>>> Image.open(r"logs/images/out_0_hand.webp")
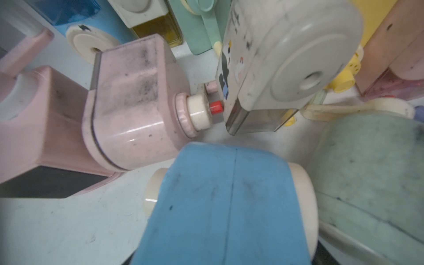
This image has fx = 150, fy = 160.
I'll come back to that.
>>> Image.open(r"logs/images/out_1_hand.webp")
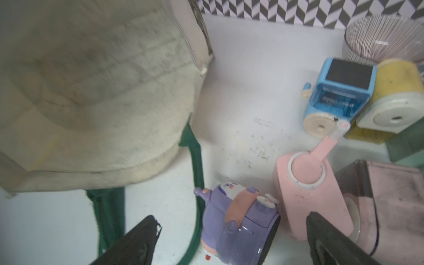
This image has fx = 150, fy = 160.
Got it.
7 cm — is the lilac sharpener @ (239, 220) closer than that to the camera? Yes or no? No.
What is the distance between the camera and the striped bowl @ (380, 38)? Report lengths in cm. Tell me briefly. Somewhere near 25.9 cm.
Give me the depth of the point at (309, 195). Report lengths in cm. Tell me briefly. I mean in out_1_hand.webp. Close to 14.1 cm.
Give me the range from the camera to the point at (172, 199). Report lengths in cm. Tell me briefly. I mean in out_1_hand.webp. I'd say 22.2 cm.
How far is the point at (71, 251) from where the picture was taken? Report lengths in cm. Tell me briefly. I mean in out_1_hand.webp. Roughly 21.7 cm.
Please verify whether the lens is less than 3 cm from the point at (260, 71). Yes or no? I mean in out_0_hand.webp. No.
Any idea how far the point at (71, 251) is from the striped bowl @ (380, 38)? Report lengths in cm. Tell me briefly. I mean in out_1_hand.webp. Roughly 59.2 cm in a straight line.
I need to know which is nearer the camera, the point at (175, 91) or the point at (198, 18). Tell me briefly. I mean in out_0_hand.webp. It looks like the point at (175, 91) is nearer.
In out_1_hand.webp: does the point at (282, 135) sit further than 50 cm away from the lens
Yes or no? No.
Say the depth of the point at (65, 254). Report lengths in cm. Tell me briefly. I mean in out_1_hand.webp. The camera is 21.6 cm from the point at (65, 254).
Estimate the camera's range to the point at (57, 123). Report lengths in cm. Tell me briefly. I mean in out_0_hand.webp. It's about 9.6 cm away.
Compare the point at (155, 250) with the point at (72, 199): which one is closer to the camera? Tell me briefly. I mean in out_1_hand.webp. The nearer one is the point at (155, 250).
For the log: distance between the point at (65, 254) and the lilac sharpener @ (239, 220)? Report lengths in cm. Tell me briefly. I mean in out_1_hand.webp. Looks like 27.2 cm.
